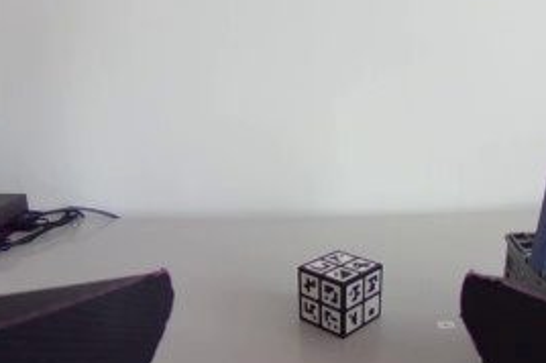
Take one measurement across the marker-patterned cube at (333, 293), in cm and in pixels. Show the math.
Actual span ≈ 8.1 cm
Endpoints: (300, 293), (381, 293)
Span in the image = 381 − 300 = 81 px
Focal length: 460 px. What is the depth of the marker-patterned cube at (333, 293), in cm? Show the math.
Depth = focal length × actual span ÷ span in the image = 460 × 8.1 ÷ 81 = 46.0 cm
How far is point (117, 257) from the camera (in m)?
0.616
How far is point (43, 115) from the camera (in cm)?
77.1
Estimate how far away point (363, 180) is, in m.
0.812
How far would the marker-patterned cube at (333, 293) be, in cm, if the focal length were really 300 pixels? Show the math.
Depth = focal length × actual span ÷ span in the image = 300 × 8.1 ÷ 81 = 30.0 cm
